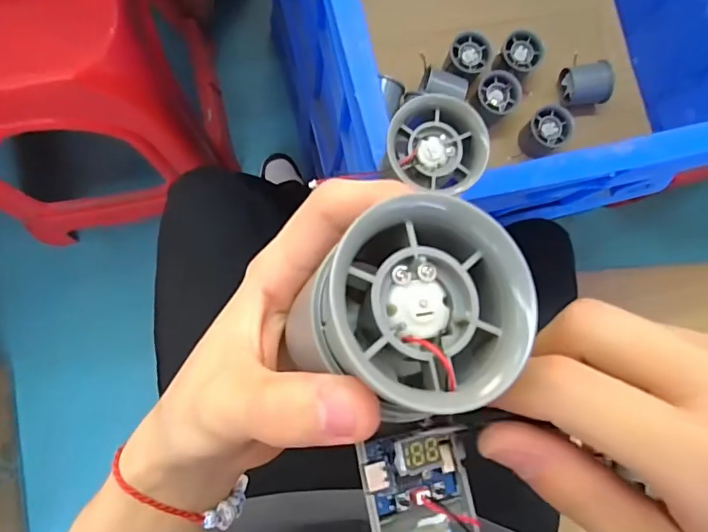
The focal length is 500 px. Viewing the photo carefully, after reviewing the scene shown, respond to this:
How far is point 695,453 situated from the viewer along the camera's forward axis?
0.117m

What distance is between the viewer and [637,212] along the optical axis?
3.264 ft

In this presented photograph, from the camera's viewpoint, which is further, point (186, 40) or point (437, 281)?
point (186, 40)

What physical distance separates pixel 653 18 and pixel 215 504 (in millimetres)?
753

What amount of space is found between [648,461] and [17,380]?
103.2cm

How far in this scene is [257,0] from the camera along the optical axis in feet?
3.175

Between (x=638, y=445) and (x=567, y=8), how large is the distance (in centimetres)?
76.2

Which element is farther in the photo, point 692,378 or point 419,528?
point 419,528

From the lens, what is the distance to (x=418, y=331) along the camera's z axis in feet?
0.453

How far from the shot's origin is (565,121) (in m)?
0.651

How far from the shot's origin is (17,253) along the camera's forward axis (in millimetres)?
894

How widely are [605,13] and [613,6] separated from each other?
14 mm

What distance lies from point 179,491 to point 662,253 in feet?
3.500

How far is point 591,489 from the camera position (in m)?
0.137

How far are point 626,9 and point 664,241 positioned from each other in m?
0.499

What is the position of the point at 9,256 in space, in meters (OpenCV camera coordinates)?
(-0.615, -0.016, 0.896)

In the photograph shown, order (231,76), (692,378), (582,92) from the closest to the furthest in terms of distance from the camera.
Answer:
(692,378) → (582,92) → (231,76)

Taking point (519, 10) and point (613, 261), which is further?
point (613, 261)

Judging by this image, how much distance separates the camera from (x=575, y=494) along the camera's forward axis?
14.0cm

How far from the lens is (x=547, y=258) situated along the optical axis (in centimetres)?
57.6

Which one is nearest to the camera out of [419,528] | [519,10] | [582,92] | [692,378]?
[692,378]

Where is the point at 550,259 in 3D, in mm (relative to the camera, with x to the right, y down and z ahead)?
(225, -7, 575)

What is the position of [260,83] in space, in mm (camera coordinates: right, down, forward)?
(-187, -365, 1007)
